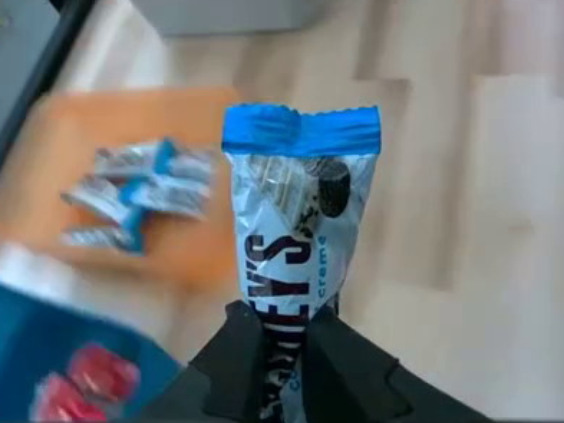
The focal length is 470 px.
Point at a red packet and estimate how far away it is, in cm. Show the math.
Location: (104, 373)
Edge pixels: (92, 394), (114, 354)
Size in pixels = √((114 − 92)² + (394 − 354)²) = 46 px
Actual size ≈ 2.9 cm
Depth = focal length × actual size / size in pixels = 470 × 2.9 / 46 = 29.6 cm
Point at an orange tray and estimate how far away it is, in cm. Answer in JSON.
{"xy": [78, 122], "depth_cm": 38.9}
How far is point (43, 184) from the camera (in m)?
0.385
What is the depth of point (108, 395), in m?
0.301
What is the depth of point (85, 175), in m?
0.401
